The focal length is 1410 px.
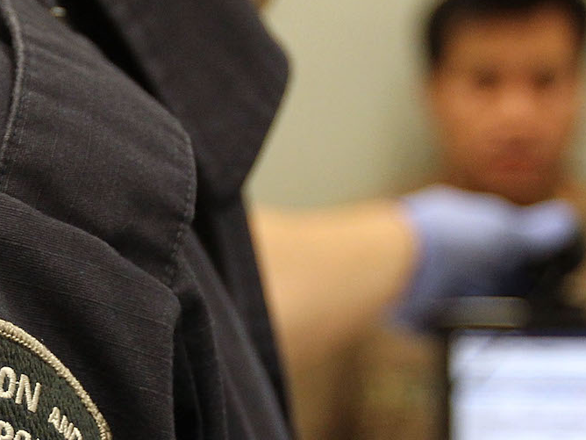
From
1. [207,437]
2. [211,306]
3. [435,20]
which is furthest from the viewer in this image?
[435,20]

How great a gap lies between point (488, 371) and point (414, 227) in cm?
29

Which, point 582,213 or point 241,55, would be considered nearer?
point 241,55

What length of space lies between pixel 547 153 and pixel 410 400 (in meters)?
0.42

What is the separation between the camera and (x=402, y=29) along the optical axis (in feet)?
6.02

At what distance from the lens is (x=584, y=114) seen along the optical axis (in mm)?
1856

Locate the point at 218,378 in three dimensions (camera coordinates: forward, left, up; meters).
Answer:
(0.46, 0.02, -0.05)

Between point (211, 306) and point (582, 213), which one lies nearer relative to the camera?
point (211, 306)

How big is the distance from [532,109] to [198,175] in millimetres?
1255

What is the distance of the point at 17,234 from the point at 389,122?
146cm

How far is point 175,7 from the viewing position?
23.6 inches

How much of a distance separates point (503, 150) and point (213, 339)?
136 centimetres

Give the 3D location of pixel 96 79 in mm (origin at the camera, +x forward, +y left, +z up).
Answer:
(474, 65, 47)

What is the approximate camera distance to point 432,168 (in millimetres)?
1828

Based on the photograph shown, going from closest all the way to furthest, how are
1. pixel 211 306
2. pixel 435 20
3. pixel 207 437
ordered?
pixel 207 437 < pixel 211 306 < pixel 435 20

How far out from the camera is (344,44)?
1827 millimetres

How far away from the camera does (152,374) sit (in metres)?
0.42

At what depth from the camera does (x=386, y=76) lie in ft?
6.04

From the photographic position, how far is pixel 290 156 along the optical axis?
1813 millimetres

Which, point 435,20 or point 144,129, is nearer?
point 144,129

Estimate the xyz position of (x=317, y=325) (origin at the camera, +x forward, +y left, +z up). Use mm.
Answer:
(1363, -22, -100)

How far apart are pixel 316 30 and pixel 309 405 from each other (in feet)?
1.67

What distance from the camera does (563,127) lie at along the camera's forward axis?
1.81 meters
